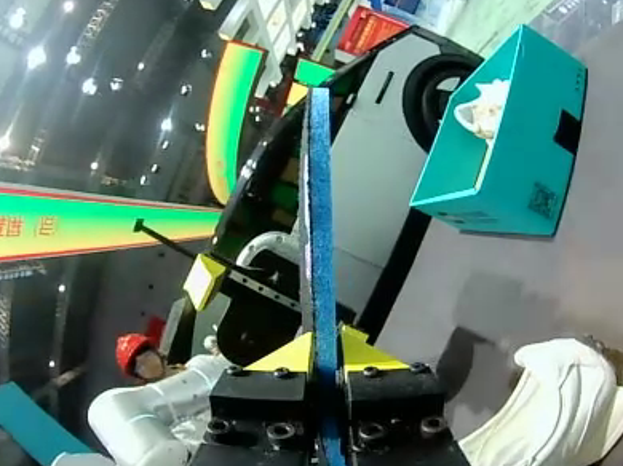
Question: What's the distance to the insole located at x=320, y=213 from the camera position? No need to be exact. Say it as you would aloud.
Answer: ten centimetres

Question: Point x=388, y=161 closer than 600 centimetres to the lens? Yes or no?
Answer: yes

Question: Work out how far point x=333, y=75 is from the camera's viewpoint. No need to be exact. Say it as you would aloud.
Answer: two hundred sixty-six centimetres

Question: i need the depth for point x=149, y=43
No need to be exact. Say it as you would aloud.
Answer: five hundred twenty-four centimetres

Question: Estimate, in the real 3D scene, the distance from point x=580, y=106 to the insole located at x=320, y=213. No need to be exact. Say it as you would aloud.
Answer: fifty-one centimetres

Question: Please tell me the depth of point x=580, y=106 as seen from the camera. No need to be exact. Say it as you would aloud.
Answer: thirty-seven centimetres

Question: Does point x=599, y=139 appear deeper in the image than point x=489, y=321? Yes or no?
Answer: no

